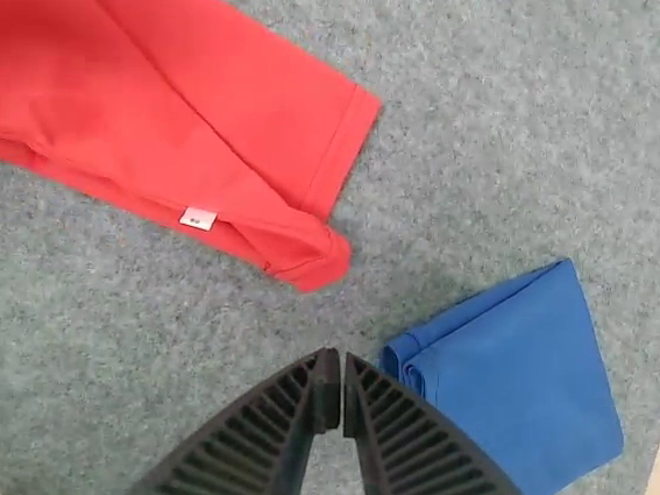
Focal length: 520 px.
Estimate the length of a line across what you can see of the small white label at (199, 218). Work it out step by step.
Real span ≈ 1.6 cm
Endpoints: (182, 213), (213, 223)
Span in the image = √((213 − 182)² + (223 − 213)²) = 33 px
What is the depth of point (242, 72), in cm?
29.9
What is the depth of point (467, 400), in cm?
34.3
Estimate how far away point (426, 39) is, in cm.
35.1
